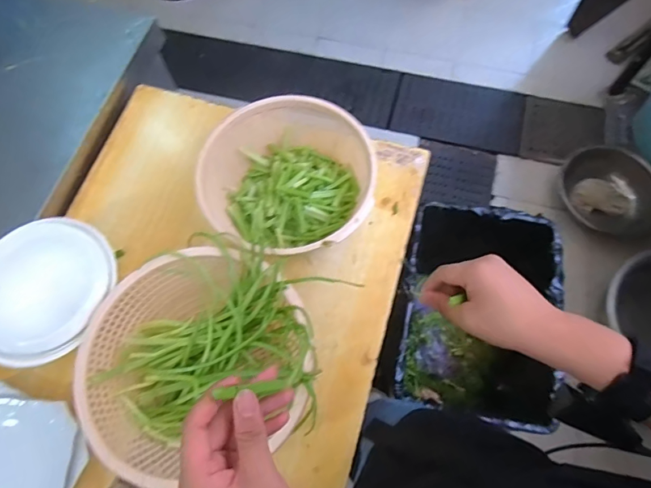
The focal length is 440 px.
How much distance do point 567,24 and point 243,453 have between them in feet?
7.165

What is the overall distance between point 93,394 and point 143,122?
51.8 centimetres

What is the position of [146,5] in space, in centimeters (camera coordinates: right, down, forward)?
(-81.6, -108.5, 200.2)

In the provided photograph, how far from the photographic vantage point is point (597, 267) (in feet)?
4.952

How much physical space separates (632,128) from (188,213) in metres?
1.685

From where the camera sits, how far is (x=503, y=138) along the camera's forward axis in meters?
1.707

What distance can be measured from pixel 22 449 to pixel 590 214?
1.670 meters

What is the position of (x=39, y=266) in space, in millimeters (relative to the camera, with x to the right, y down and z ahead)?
(-427, 34, 661)

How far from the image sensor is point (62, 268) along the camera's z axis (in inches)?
26.11

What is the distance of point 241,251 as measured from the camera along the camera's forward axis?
62.6cm

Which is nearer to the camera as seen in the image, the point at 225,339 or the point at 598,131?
the point at 225,339

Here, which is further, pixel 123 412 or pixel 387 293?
pixel 387 293

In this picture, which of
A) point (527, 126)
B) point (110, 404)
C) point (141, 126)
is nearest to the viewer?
point (110, 404)

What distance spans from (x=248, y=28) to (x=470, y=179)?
1.214m

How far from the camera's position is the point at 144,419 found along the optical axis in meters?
0.619

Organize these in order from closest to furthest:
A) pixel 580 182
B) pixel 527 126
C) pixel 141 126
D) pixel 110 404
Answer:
pixel 110 404
pixel 141 126
pixel 580 182
pixel 527 126

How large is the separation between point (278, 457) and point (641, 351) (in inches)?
18.37

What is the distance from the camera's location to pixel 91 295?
0.665 m

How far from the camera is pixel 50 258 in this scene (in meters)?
0.663

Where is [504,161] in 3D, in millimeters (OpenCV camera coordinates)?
(690, -317, 1663)

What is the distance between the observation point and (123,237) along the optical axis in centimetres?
77.9

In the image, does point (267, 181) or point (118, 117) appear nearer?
point (267, 181)

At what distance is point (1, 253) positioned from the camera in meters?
0.656
